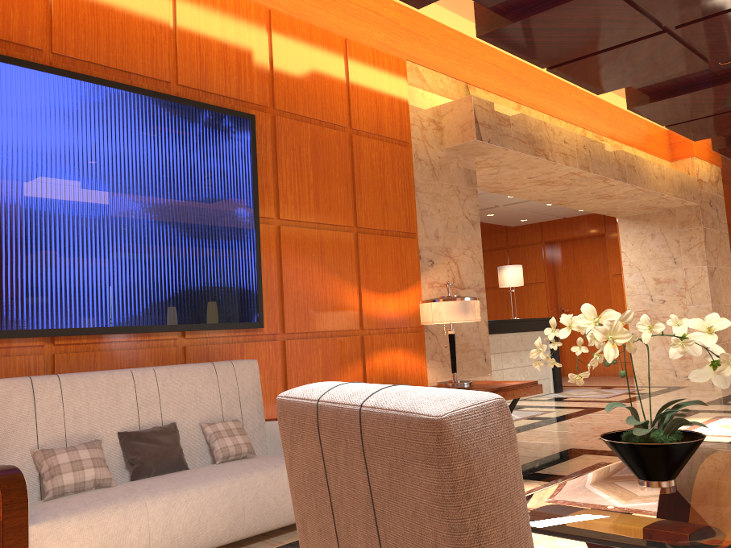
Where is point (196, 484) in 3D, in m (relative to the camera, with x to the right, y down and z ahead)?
(-0.82, 1.02, 3.50)

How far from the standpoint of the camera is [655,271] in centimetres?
1140

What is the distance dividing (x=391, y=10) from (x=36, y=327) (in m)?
4.15

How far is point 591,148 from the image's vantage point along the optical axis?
826cm

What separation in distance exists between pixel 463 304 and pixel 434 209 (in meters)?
1.49

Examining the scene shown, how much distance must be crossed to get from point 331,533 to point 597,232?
43.0 feet

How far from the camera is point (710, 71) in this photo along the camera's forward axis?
684cm

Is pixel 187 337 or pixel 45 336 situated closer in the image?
pixel 45 336

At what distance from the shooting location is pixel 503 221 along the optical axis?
12.8m

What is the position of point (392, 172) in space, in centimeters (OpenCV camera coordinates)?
(22, -86, 598)

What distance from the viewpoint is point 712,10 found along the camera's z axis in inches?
206

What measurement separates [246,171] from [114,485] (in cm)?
220

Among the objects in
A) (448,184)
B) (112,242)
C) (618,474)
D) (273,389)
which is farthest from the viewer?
(448,184)

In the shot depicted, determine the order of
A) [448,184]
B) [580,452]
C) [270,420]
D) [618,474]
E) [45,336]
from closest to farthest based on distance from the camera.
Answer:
[618,474], [45,336], [270,420], [580,452], [448,184]

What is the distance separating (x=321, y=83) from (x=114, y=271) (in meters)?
2.33

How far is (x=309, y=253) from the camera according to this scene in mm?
5185

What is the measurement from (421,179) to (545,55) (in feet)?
4.82

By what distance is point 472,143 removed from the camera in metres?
6.55

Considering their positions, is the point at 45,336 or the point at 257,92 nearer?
the point at 45,336

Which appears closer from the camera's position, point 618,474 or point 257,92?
point 618,474

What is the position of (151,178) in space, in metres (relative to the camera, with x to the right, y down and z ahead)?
(-1.27, -0.57, 4.22)

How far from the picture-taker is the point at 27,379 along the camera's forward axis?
134 inches

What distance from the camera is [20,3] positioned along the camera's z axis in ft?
12.4
